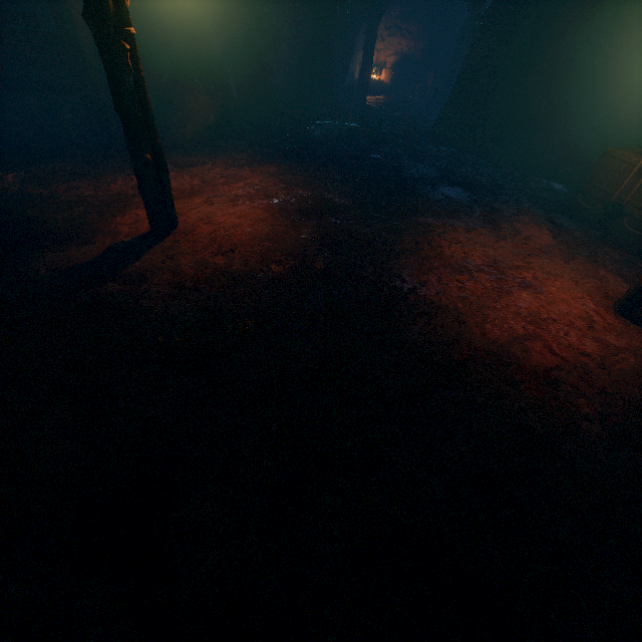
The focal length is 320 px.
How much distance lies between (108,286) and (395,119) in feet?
47.4

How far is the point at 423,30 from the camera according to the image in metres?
17.6

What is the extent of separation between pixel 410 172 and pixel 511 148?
16.0ft

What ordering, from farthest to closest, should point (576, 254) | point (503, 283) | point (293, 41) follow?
point (293, 41), point (576, 254), point (503, 283)

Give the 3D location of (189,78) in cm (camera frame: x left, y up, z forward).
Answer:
(404, 742, 984)

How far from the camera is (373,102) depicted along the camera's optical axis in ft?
55.9

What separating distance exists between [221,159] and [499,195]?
8.12 metres

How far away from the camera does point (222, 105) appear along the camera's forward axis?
10023mm

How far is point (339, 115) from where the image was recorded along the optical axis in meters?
13.7

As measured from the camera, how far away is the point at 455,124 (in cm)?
1195

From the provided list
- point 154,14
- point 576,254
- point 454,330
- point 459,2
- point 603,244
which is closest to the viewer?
point 454,330

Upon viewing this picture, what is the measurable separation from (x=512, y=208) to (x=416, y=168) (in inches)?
129

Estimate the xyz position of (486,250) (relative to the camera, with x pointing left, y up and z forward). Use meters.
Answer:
(-3.58, 1.53, 6.96)

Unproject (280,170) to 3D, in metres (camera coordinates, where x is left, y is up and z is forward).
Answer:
(1.13, 4.20, 8.92)

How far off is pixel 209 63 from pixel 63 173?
19.1 feet

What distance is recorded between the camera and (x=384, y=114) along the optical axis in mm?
15242

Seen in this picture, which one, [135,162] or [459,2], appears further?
[459,2]

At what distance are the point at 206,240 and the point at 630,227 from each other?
9.68 metres

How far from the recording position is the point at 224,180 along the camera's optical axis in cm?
816

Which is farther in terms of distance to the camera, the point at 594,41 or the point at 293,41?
the point at 293,41

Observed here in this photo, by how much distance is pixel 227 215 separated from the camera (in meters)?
6.89

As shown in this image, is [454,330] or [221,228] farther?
[221,228]

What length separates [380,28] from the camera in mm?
18062
